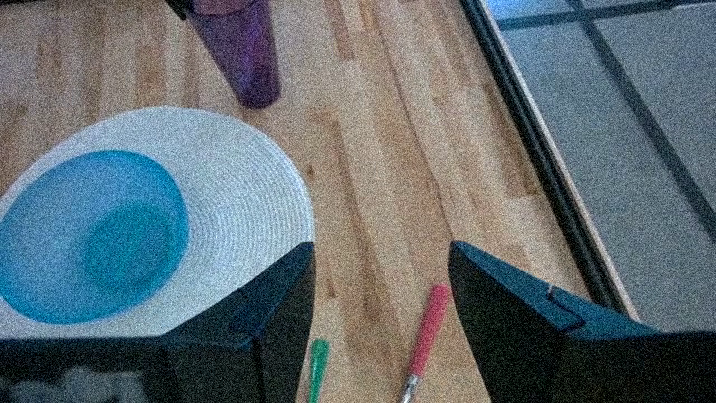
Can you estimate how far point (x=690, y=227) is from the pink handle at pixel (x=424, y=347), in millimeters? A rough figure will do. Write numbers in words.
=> one thousand five hundred fifty-two millimetres
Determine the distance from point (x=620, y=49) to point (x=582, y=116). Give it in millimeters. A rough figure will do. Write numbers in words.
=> four hundred seventy-eight millimetres
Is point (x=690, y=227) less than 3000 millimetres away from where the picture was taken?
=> yep
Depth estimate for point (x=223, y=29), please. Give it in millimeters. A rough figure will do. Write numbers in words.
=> three hundred forty-seven millimetres
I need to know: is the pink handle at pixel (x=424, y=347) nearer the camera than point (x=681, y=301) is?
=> yep
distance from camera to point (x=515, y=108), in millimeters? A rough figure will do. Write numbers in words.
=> four hundred seventy-seven millimetres
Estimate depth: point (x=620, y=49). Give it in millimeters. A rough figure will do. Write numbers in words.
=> one thousand six hundred ninety-four millimetres
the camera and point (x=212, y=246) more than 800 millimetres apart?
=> nope
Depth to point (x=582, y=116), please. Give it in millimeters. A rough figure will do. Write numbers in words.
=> one thousand five hundred thirty-six millimetres
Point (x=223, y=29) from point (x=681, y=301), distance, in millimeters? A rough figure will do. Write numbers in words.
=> one thousand six hundred thirty-seven millimetres
